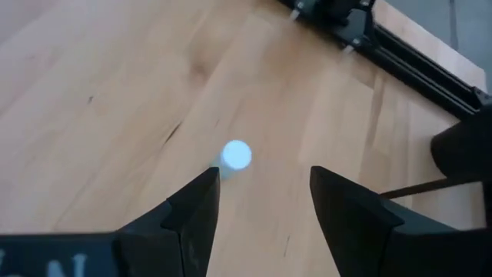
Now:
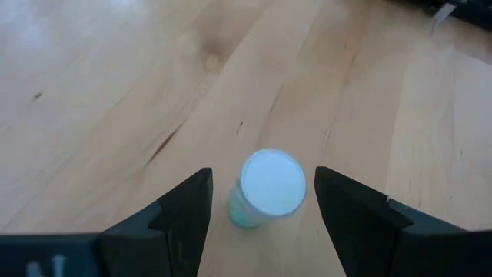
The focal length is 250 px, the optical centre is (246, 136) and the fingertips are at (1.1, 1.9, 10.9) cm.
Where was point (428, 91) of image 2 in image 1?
[330, 103]
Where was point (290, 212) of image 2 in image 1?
[246, 168]
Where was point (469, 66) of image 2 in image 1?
[356, 88]
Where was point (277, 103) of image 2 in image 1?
[240, 107]
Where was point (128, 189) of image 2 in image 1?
[148, 169]
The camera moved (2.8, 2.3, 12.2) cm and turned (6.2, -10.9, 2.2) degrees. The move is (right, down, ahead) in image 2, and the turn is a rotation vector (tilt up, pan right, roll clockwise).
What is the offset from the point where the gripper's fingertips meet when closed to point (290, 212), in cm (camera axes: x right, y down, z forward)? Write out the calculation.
Same point in image 1: (246, 168)
Lens distortion: small
Corrected for the turn = (246, 168) rotated by (-6.2, 10.9, -2.2) degrees = (296, 196)
Disparity in y = 196 - 212 = -16 px
Pixels from centre = 196 - 136 = 60 px
Depth = (focal length * move down - pixels from centre * move ahead) / disparity = (250 * 2.3 - 60 * 12.2) / (-16) = (575 - 732) / (-16) = -157 / (-16) = 9.8 cm
Right of the camera = (x - centre x) * depth / focal length = (290 - 246) * 9.8 / 250 = 1.7 cm
Down from the camera = (y - centre y) * depth / focal length = (212 - 136) * 9.8 / 250 = 3.0 cm
From the fingertips = (right, down, depth) - fingertips = (1.7, 3.0, 9.8) - (1.1, 1.9, 10.9) = (0.6, 1.1, -1.1) cm
Would the fingertips close on that exact spot? yes
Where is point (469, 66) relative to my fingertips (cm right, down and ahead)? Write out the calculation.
Same point in image 1: (356, 88)
Lens distortion: small
Corrected for the turn = (356, 88) rotated by (-6.2, 10.9, -2.2) degrees = (415, 106)
Disparity in x = 415 - 469 = -54 px
Pixels from centre = 415 - 246 = 169 px
Depth = (focal length * move right - pixels from centre * move ahead) / disparity = (250 * 2.8 - 169 * 12.2) / (-54) = (700 - 2061.8) / (-54) = -1361.8 / (-54) = 25.2 cm
Right of the camera ~ 22.9 cm
Down from the camera ~ -7.1 cm
From the fingertips = (right, down, depth) - fingertips = (22.9, -7.1, 25.2) - (1.1, 1.9, 10.9) = (21.8, -9.0, 14.3) cm
Would the fingertips close on that exact spot? no
